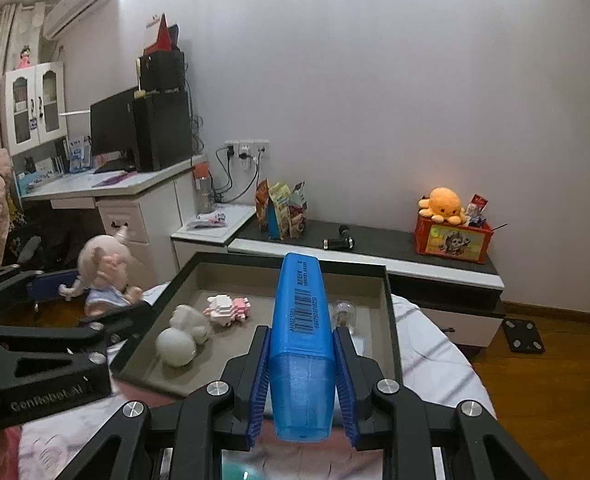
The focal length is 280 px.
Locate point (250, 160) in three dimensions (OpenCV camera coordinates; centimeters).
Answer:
(-21.8, -39.5, 135.6)

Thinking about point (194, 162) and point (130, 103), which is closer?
point (130, 103)

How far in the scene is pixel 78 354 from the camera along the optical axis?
83 millimetres

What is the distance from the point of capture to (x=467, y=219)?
1.060 metres

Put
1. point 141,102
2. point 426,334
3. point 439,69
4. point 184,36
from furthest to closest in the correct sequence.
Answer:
point 184,36, point 141,102, point 439,69, point 426,334

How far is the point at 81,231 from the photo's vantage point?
2.009m

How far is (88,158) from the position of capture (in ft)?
5.330

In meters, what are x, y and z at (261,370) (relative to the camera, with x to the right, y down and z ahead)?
(-0.011, 0.042, 0.084)

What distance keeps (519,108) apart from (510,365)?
3.899 ft

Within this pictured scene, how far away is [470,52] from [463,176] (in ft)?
1.935

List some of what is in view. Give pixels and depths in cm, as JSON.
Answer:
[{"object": "blue case", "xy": [303, 331], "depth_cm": 10.7}, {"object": "dark tray", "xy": [390, 317], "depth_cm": 28.6}, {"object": "white figurine", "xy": [182, 336], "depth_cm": 27.6}]

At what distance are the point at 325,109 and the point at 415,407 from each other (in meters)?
1.269

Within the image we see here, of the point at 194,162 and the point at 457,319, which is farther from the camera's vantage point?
the point at 194,162

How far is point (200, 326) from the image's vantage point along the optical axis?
0.968ft

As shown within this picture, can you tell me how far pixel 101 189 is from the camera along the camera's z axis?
1.018 meters

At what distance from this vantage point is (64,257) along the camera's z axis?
1.413 m

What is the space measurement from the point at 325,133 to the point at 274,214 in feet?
1.435

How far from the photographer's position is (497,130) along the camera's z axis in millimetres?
953
